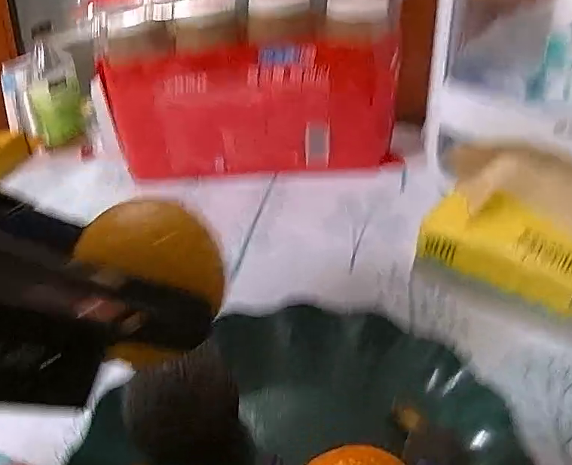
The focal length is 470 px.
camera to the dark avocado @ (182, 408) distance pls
approx. 0.195 m
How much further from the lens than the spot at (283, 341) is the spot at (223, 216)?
approx. 0.149 m
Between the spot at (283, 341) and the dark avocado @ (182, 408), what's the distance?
approx. 0.086 m
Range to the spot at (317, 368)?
approx. 0.256 m
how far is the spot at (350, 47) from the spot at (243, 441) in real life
approx. 0.319 m
